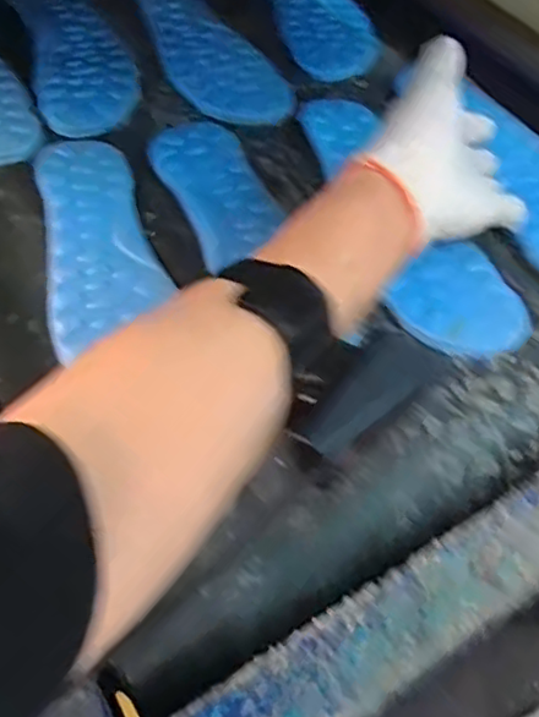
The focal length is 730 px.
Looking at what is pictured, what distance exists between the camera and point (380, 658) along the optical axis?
14.06 inches

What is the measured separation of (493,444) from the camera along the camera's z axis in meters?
0.43

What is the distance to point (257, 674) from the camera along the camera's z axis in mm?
355

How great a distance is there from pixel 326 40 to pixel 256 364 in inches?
18.09

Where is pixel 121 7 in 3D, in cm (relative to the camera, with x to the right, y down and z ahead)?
(-13.9, -32.9, 67.2)

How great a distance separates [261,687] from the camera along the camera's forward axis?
1.154ft

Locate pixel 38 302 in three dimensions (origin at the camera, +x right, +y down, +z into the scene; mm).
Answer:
(-150, -37, 478)

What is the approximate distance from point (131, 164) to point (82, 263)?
0.10 metres

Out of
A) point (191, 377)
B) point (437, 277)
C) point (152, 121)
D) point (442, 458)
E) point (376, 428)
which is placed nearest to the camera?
point (191, 377)

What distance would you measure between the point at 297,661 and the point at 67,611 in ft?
0.52

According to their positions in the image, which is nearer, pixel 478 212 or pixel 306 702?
pixel 306 702

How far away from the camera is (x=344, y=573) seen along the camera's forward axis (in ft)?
1.32

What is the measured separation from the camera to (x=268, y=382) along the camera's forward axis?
0.989 feet

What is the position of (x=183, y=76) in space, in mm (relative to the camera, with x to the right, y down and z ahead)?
(-73, -238, 607)

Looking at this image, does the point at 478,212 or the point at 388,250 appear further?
the point at 478,212

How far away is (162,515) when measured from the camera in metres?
0.26

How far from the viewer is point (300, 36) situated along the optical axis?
0.66 metres

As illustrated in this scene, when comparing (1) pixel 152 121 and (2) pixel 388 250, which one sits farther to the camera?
(1) pixel 152 121

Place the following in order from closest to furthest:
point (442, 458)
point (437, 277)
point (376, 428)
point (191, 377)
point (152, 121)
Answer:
point (191, 377)
point (376, 428)
point (442, 458)
point (437, 277)
point (152, 121)

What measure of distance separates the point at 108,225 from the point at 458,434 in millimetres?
283

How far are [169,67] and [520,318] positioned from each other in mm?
360

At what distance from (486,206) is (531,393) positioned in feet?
0.39

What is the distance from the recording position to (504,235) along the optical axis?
49.7cm
